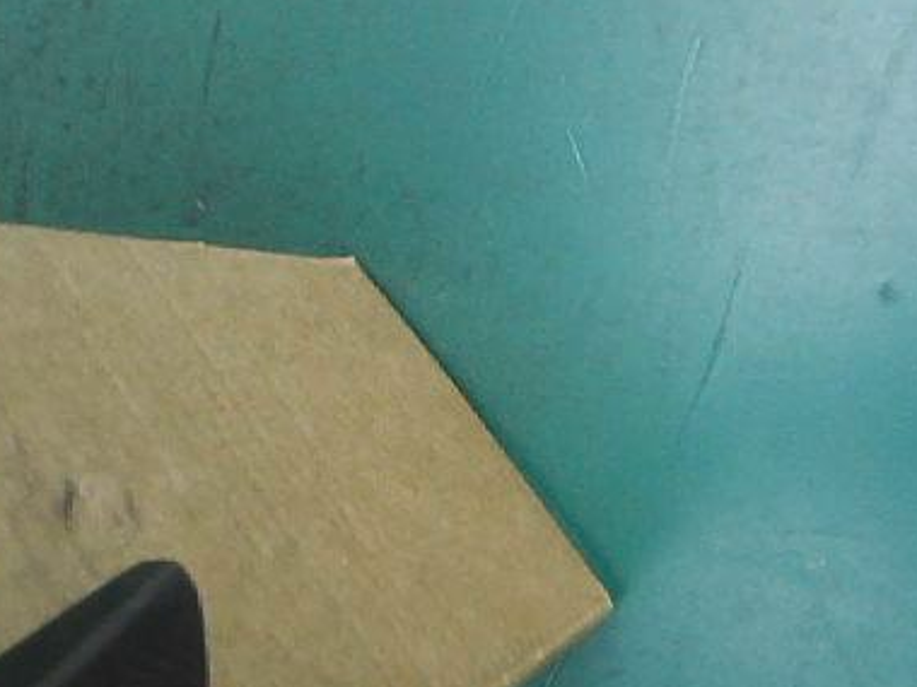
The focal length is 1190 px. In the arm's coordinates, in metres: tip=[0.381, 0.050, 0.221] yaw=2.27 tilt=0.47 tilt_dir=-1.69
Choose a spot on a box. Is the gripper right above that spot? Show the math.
Box: pixel (174, 444)
Where the gripper would land: (800, 474)
Offset right in the image ≈ -0.079 m
Offset up in the image ≈ 0.013 m
Image right, in the arm's axes = (cos(yaw), sin(yaw)) = (cos(2.27), sin(2.27)) = (-0.644, 0.765)
Image up, in the arm's axes = (-sin(yaw), cos(yaw)) = (-0.765, -0.644)
Move = offset right · image right + offset up · image up = -0.079 · (-0.644, 0.765) + 0.013 · (-0.765, -0.644) = (0.041, -0.069) m
New position = tip + move = (0.381, 0.050) + (0.041, -0.069) = (0.422, -0.019) m
Distance to move = √(0.041² + (-0.069)²) = 0.080 m
Lined up (within 0.02 m)? 0.080 ≥ 0.02, so no
